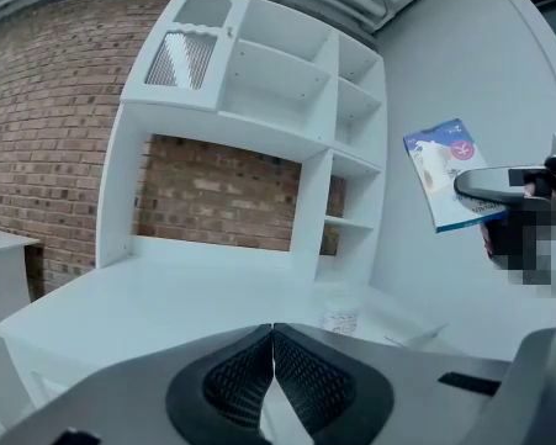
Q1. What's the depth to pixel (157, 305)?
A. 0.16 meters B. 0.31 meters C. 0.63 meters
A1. B

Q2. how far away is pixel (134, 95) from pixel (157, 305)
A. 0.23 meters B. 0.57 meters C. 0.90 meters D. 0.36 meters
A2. B

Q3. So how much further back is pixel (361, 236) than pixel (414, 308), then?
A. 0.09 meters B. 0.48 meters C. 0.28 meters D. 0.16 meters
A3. C

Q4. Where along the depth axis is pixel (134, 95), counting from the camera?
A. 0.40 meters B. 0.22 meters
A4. A

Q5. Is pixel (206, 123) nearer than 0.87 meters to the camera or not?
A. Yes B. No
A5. A

